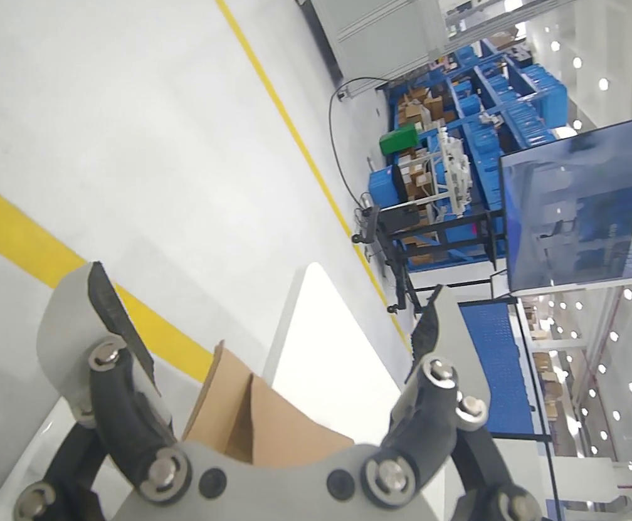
Which would the camera see as farther away: the point at (580, 199) or the point at (478, 163)? -> the point at (478, 163)
Q: distance between the point at (432, 165) and the point at (478, 163) (m)? -> 0.62 metres
What is the depth value of the point at (447, 239) (m)? -> 2.98 metres
How far into the scene is the point at (183, 221), counting from the camera (m)? -> 0.96 metres
